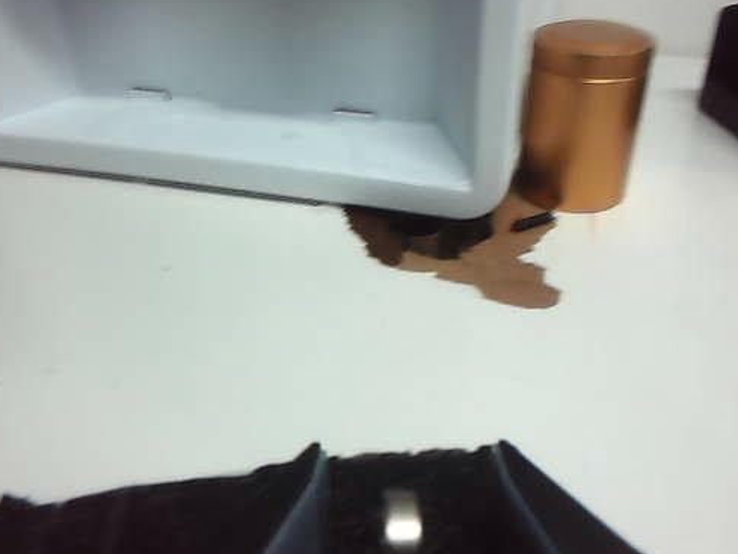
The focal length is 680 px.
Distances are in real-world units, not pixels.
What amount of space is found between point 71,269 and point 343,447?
0.132 m

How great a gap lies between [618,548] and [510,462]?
26 millimetres

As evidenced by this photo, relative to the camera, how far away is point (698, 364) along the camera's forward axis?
0.203 m

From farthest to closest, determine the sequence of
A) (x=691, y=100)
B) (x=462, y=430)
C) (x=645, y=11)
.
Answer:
(x=645, y=11) > (x=691, y=100) > (x=462, y=430)

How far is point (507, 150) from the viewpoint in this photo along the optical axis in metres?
0.251

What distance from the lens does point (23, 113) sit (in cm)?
32.9

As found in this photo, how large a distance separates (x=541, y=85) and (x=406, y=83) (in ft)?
0.194

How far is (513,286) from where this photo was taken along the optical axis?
237 mm

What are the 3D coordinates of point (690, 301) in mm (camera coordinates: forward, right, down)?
(228, 108, 8)

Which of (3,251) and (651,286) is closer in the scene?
(651,286)

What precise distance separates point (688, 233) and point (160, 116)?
0.768 feet

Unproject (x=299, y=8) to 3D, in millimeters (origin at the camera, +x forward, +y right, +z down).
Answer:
(282, -28, -109)

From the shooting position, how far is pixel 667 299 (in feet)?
0.750

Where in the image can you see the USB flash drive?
[403, 518]

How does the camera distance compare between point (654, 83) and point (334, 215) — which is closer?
point (334, 215)

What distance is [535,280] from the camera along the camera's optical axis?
0.240m

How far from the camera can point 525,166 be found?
0.278 meters

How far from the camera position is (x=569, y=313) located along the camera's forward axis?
0.737 ft
